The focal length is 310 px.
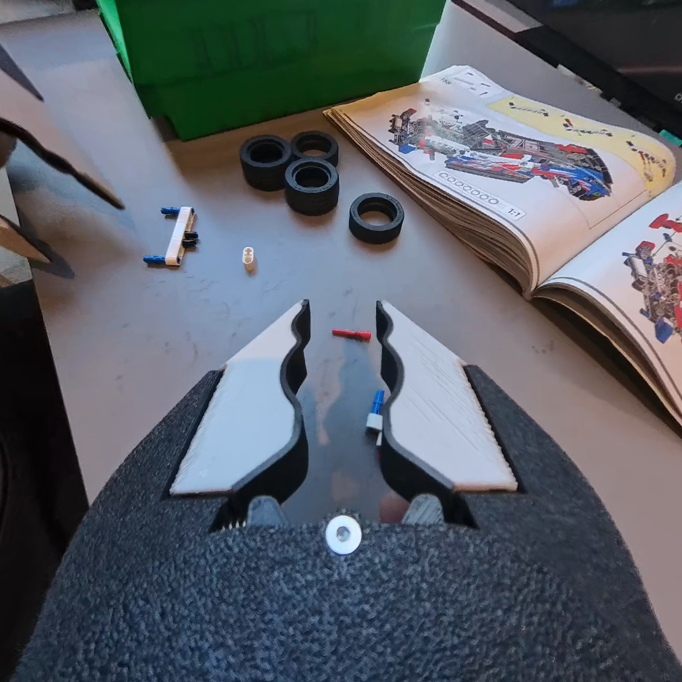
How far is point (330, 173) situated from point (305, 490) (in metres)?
0.227

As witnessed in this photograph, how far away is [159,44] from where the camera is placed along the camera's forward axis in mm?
218

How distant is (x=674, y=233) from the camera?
206mm

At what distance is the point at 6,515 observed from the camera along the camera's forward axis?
0.223m

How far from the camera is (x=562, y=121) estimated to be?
290 mm

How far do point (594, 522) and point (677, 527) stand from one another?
186 millimetres

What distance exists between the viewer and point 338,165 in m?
0.281

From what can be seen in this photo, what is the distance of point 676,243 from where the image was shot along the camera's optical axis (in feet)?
0.664

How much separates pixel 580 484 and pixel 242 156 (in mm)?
284

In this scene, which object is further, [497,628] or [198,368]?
[198,368]

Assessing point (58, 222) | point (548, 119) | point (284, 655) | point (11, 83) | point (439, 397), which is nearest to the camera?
point (284, 655)

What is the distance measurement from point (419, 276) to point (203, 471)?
0.202 m

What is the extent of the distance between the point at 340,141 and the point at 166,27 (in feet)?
0.486

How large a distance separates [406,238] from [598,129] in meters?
0.214

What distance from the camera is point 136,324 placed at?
0.206 metres

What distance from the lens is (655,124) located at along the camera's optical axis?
0.339m

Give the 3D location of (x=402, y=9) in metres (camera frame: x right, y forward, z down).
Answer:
(0.055, 0.270, -0.295)

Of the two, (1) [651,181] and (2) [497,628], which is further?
(1) [651,181]

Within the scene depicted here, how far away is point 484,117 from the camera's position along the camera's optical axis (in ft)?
0.965

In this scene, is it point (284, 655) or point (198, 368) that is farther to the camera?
point (198, 368)

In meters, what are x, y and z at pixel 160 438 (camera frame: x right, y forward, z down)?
(-0.042, 0.073, 0.022)

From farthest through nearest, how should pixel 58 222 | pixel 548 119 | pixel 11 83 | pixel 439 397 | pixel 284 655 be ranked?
pixel 548 119
pixel 58 222
pixel 11 83
pixel 439 397
pixel 284 655

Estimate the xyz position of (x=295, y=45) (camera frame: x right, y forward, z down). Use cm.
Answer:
(-3.8, 25.7, -24.8)
